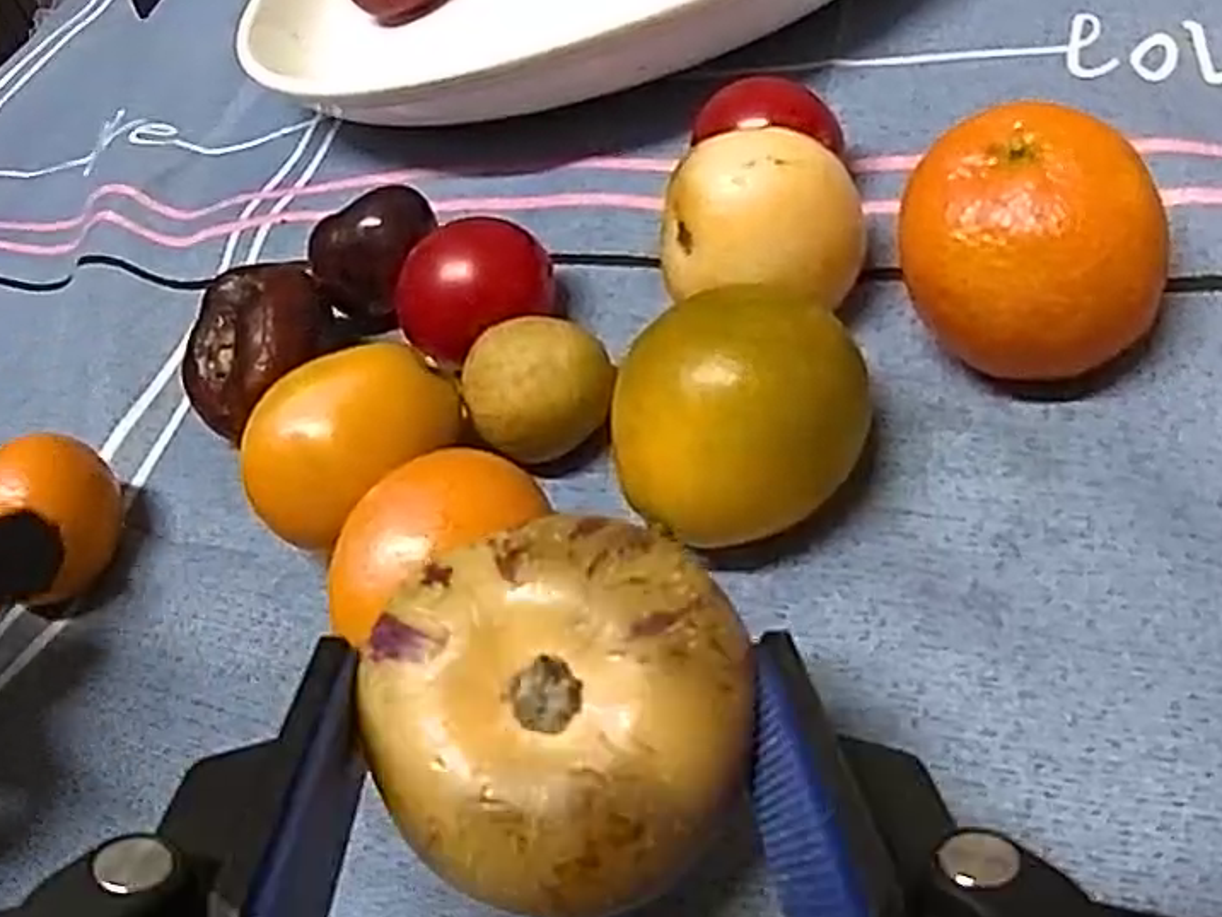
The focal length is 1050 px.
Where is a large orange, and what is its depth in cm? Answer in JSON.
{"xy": [1035, 241], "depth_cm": 14.0}
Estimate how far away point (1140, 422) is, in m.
0.145
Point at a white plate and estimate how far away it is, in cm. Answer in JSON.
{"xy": [608, 26], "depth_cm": 21.8}
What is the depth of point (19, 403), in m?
0.285
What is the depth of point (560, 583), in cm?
11.1
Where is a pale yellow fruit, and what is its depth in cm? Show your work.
Location: (760, 204)
Endpoints: (665, 209), (864, 220)
Span in pixels = √((864 - 665)² + (220 - 209)²) = 199 px
True span ≈ 3.4 cm
Distance = focal length · true span / span in pixels = 1050 · 3.4 / 199 = 17.9 cm
